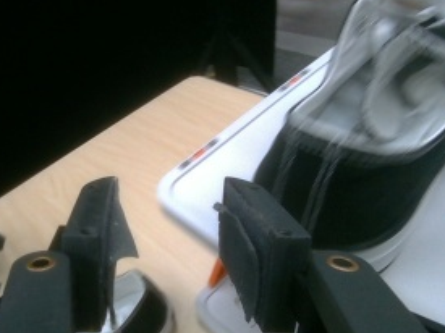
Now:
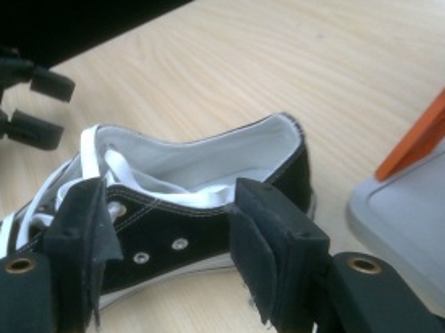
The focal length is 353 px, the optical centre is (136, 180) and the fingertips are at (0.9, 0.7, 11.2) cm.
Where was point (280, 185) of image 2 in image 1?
[141, 317]
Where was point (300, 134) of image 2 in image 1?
[143, 285]
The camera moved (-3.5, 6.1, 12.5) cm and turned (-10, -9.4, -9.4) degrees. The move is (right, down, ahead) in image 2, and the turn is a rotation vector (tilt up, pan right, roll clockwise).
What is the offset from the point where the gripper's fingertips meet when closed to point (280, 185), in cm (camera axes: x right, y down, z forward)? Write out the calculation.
In image 1: (141, 317)
Lens distortion: small
With the camera's turn undone = (141, 317) rotated by (10, 9.4, 9.4) degrees = (181, 255)
Disparity in x = 181 - 280 = -99 px
Pixels from centre = 181 - 136 = 45 px
Depth = (focal length × move right - pixels from centre × move ahead) / disparity = (353 × (-3.5) - 45 × 12.5) / (-99) = (-1235.5 - 562.5) / (-99) = -1798 / (-99) = 18.2 cm
Right of the camera = (x - centre x) × depth / focal length = (280 - 136) × 18.2 / 353 = 7.4 cm
Down from the camera = (y - centre y) × depth / focal length = (185 - 180) × 18.2 / 353 = 0.3 cm
Offset = (right, down, depth) - fingertips = (7.4, 0.3, 18.2) - (0.9, 0.7, 11.2) = (6.5, -0.4, 7.0) cm
Between the fingers? no
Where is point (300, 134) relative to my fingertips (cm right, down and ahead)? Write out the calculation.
In image 1: (143, 285)
Lens distortion: small
With the camera's turn undone = (143, 285) rotated by (10, 9.4, 9.4) degrees = (188, 226)
Disparity in x = 188 - 300 = -112 px
Pixels from centre = 188 - 136 = 52 px
Depth = (focal length × move right - pixels from centre × move ahead) / disparity = (353 × (-3.5) - 52 × 12.5) / (-112) = (-1235.5 - 650) / (-112) = -1885.5 / (-112) = 16.8 cm
Right of the camera = (x - centre x) × depth / focal length = (300 - 136) × 16.8 / 353 = 7.8 cm
Down from the camera = (y - centre y) × depth / focal length = (134 - 180) × 16.8 / 353 = -2.2 cm
Offset = (right, down, depth) - fingertips = (7.8, -2.2, 16.8) - (0.9, 0.7, 11.2) = (6.9, -2.9, 5.6) cm
Between the fingers? no
